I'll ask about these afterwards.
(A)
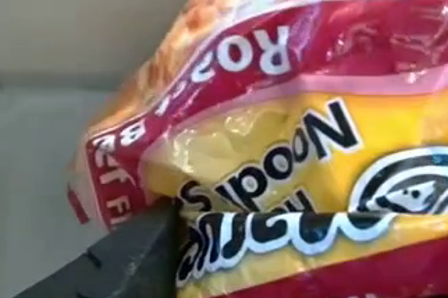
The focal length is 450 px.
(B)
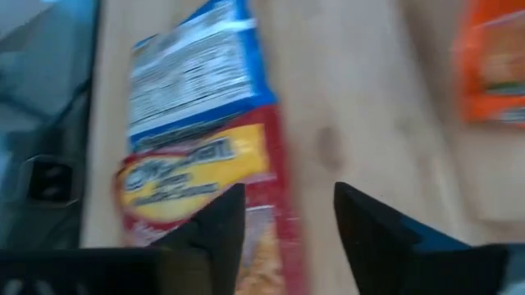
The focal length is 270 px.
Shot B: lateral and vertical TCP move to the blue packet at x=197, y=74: 2.5 inches to the left, then 1.5 inches up
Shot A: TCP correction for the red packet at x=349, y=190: 0.4 inches to the right, then 0.9 inches up
